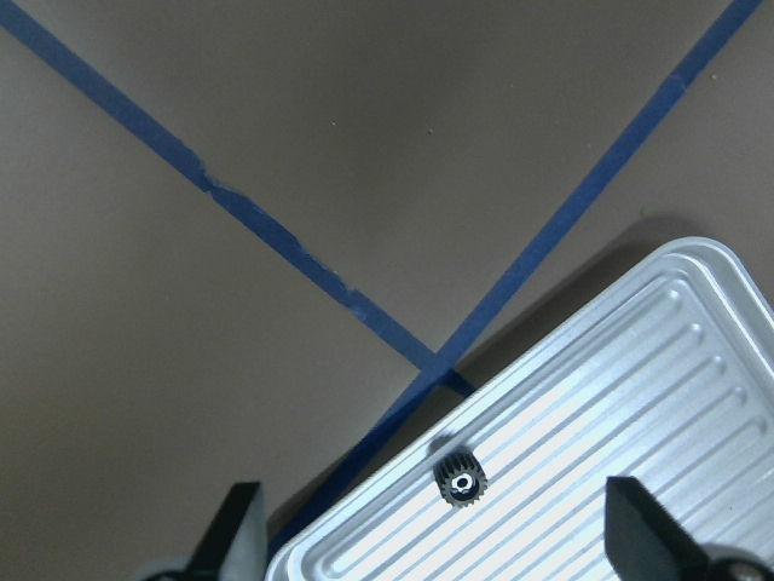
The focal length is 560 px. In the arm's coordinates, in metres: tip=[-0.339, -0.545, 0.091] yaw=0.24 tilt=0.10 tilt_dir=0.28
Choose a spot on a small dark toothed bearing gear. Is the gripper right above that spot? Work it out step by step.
Small dark toothed bearing gear: at (461, 477)
Spot straight below the gripper: (393, 395)
Gap right in the image ~ 0.028 m
Gap up in the image ~ -0.036 m
Image right, in the arm's axes = (cos(yaw), sin(yaw)) = (cos(0.24), sin(0.24)) = (0.971, 0.238)
Image up, in the arm's axes = (-sin(yaw), cos(yaw)) = (-0.238, 0.971)
Move = gap right * image right + gap up * image up = 0.028 * (0.971, 0.238) + (-0.036) * (-0.238, 0.971) = (0.036, -0.028) m
New position = tip + move = (-0.339, -0.545) + (0.036, -0.028) = (-0.303, -0.573) m
Length of the move = sqrt(0.036**2 + (-0.028)**2) = 0.046 m
Lined up (within 0.02 m)? 0.046 >= 0.02, so no
